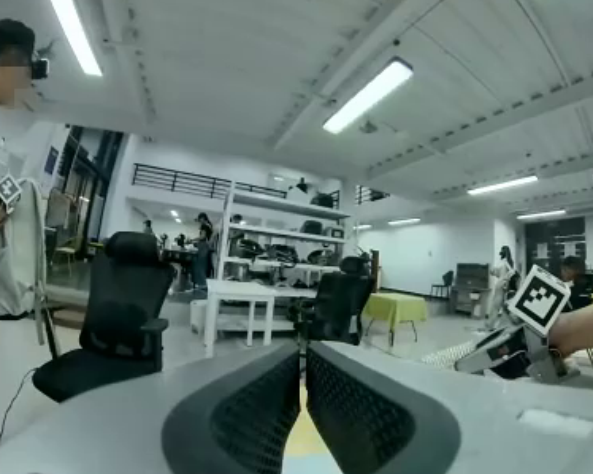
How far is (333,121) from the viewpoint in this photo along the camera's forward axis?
2.431 meters

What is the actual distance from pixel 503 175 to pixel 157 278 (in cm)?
566.6

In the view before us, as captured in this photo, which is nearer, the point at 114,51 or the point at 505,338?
the point at 505,338

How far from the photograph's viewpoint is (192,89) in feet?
8.432

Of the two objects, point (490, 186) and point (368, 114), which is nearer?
point (368, 114)

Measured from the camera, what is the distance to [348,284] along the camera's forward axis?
213.9 centimetres

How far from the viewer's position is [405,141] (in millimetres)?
3352

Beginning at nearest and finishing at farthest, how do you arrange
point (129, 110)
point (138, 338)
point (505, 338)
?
point (505, 338)
point (138, 338)
point (129, 110)

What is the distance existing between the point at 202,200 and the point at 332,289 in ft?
15.336

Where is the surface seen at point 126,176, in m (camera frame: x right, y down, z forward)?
(-4.819, -1.627, 5.870)

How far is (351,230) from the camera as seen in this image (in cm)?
423.3

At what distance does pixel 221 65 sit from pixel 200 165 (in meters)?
4.291

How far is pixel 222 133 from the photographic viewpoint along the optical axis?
368.6 centimetres

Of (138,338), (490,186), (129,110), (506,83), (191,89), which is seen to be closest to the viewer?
(138,338)

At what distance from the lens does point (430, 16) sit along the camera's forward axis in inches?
50.87

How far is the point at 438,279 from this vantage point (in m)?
5.525

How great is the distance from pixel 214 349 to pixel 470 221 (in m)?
6.044

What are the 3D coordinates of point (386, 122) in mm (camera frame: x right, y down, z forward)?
(1223, -1563, 2936)

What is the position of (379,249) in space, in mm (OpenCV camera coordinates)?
(2343, 376, 6526)

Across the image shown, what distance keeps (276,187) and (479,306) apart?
19.315 feet

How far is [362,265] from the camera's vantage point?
2.131 m

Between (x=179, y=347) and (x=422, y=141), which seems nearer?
(x=179, y=347)

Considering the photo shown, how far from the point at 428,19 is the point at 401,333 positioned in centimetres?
450.9
